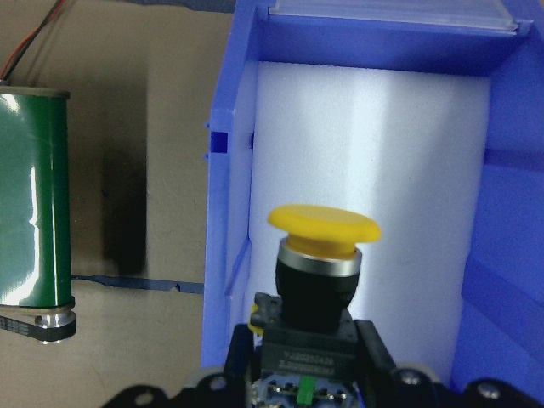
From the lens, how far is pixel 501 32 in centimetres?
24.6

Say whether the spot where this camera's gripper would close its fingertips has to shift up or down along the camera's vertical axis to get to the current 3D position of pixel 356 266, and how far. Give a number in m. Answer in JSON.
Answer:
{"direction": "up", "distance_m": 0.035}

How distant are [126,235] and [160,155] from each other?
78mm

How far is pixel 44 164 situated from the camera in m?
0.270

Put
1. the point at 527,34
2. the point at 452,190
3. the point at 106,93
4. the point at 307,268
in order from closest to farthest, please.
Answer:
the point at 307,268, the point at 527,34, the point at 452,190, the point at 106,93

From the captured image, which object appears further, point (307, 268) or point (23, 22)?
point (23, 22)

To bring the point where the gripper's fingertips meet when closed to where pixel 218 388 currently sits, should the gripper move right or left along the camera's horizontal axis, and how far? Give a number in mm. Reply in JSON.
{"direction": "left", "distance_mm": 27}

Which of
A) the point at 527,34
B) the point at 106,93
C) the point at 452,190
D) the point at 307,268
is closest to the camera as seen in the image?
the point at 307,268

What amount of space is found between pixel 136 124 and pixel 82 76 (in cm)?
5.8

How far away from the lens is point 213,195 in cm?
20.0

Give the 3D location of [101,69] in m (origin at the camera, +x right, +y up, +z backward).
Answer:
(-0.142, 0.111, -0.326)

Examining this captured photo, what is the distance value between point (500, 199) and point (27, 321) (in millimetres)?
353

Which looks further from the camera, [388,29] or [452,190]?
[452,190]

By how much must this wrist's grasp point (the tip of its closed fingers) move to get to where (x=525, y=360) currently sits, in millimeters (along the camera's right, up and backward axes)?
(140, -37, -77)

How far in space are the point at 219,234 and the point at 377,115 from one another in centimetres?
16.4

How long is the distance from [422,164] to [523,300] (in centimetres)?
11.5

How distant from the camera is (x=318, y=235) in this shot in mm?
139

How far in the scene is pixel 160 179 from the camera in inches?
13.37

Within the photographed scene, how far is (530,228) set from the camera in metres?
0.241

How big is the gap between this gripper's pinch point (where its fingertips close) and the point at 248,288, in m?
0.164

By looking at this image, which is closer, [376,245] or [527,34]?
[527,34]

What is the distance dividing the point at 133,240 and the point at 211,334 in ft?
0.553

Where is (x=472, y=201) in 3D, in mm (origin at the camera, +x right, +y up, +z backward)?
(153, 2, -304)

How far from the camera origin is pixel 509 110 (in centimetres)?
26.8

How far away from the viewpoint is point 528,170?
246 millimetres

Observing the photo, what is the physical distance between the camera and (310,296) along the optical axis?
0.138 m

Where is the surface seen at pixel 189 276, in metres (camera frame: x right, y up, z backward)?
(-0.076, -0.065, -0.354)
